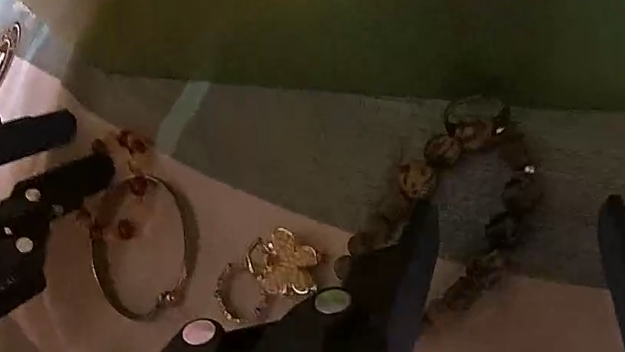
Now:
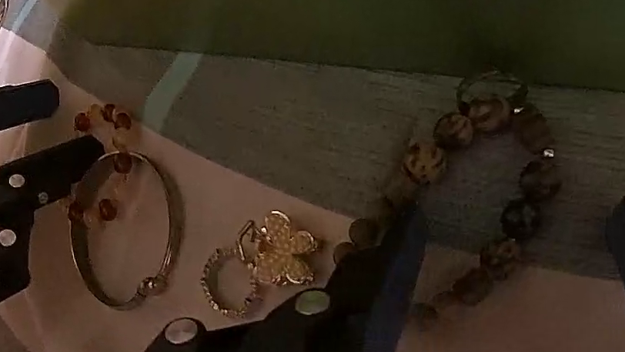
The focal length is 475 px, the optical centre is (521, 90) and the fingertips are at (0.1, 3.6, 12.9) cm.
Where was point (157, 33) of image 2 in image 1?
[166, 64]
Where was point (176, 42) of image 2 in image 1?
[185, 72]
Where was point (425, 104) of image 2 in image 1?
[417, 125]
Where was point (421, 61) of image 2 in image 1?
[413, 86]
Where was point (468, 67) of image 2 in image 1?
[456, 91]
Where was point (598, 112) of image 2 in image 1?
[578, 130]
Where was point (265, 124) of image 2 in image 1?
[270, 148]
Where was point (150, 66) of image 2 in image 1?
[161, 95]
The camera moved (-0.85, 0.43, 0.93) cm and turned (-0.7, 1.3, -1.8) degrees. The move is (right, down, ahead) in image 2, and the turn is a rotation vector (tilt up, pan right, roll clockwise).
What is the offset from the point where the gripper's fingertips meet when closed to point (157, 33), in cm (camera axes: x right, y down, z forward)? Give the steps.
Match in image 1: (166, 64)
Lens distortion: too large to triangulate
Estimated depth ≈ 14.0 cm
Right of the camera ≈ -13.8 cm
Down from the camera ≈ -2.2 cm
Offset = (right, down, depth) - fingertips = (-13.8, -2.2, 14.0) - (0.1, 3.6, 12.9) = (-13.9, -5.8, 1.1) cm
Would the fingertips close on that exact spot? no
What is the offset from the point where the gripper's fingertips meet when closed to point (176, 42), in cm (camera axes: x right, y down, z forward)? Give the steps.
Match in image 1: (185, 72)
Lens distortion: too large to triangulate
Estimated depth ≈ 14.5 cm
Right of the camera ≈ -13.1 cm
Down from the camera ≈ -1.8 cm
Offset = (right, down, depth) - fingertips = (-13.1, -1.8, 14.5) - (0.1, 3.6, 12.9) = (-13.2, -5.4, 1.6) cm
Would the fingertips close on that exact spot? no
